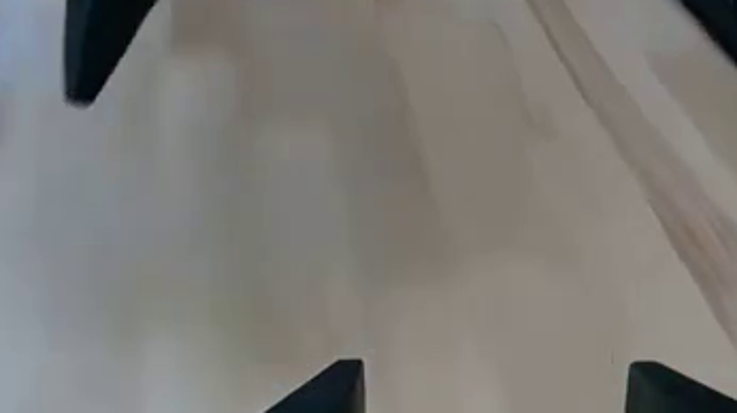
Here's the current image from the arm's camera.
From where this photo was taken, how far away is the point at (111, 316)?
about 11.9 inches
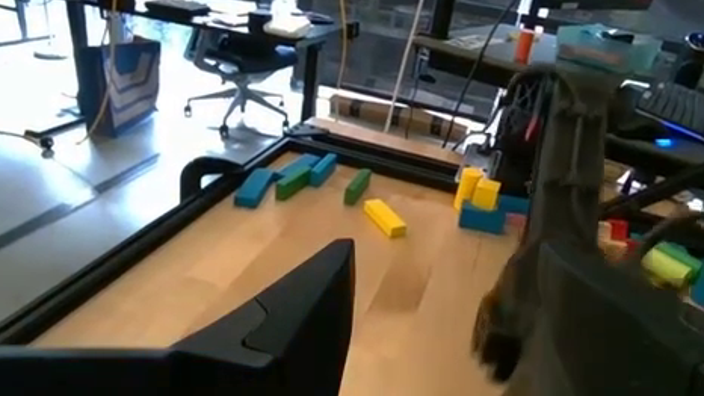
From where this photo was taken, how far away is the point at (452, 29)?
about 46.2 inches
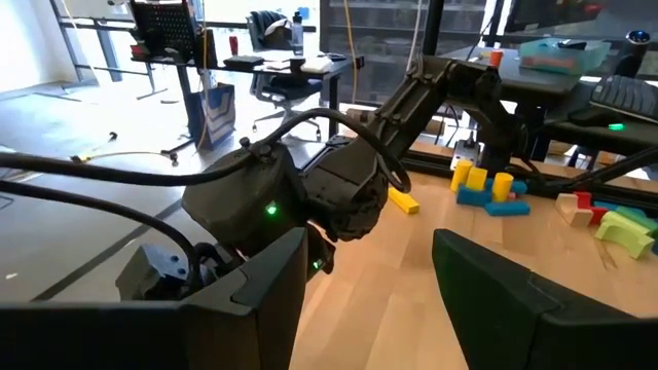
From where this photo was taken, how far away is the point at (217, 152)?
about 107.6 inches
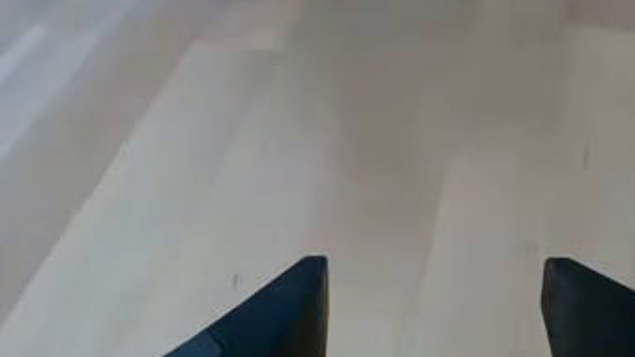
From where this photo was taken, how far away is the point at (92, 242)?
about 9.3 inches
